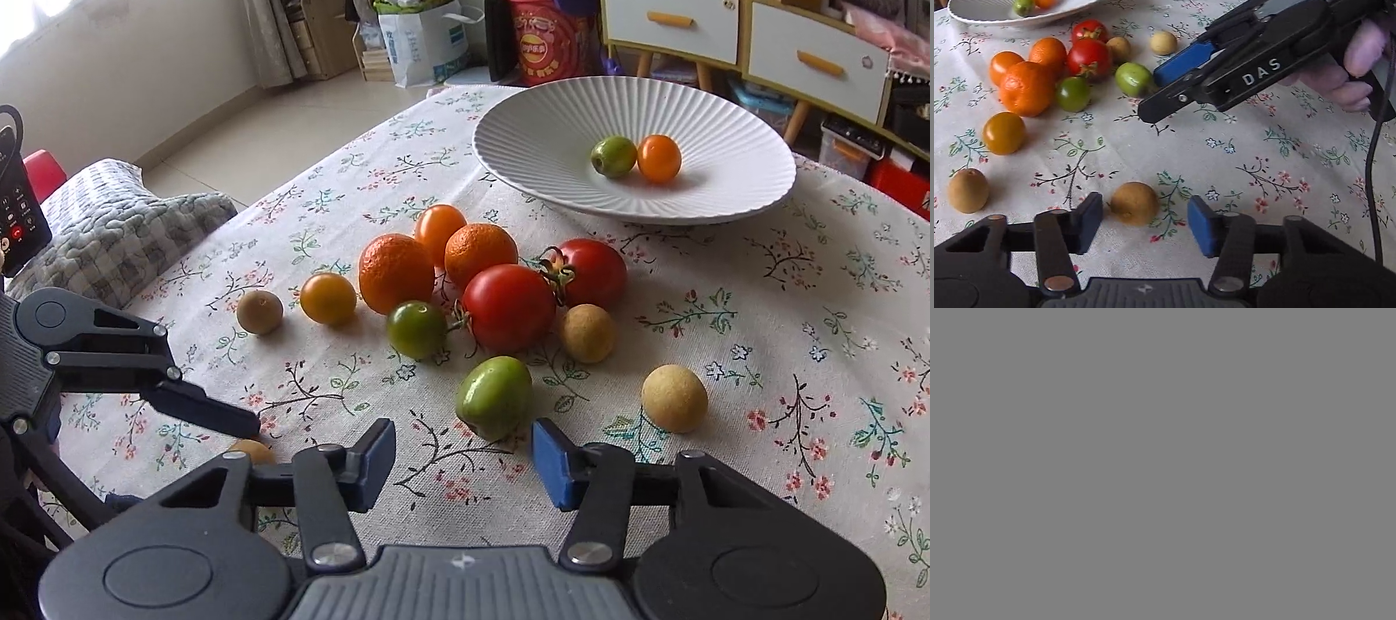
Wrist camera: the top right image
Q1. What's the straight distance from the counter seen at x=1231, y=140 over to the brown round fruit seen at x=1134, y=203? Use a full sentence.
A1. The real-world distance between the counter seen at x=1231, y=140 and the brown round fruit seen at x=1134, y=203 is approximately 10.2 cm.

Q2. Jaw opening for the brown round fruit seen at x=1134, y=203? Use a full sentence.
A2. To grasp the brown round fruit seen at x=1134, y=203, the gripper must open about 2.7 cm.

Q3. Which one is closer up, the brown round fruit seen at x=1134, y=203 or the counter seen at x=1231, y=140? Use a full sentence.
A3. Of the brown round fruit seen at x=1134, y=203 and the counter seen at x=1231, y=140, nearest the camera position is the brown round fruit.

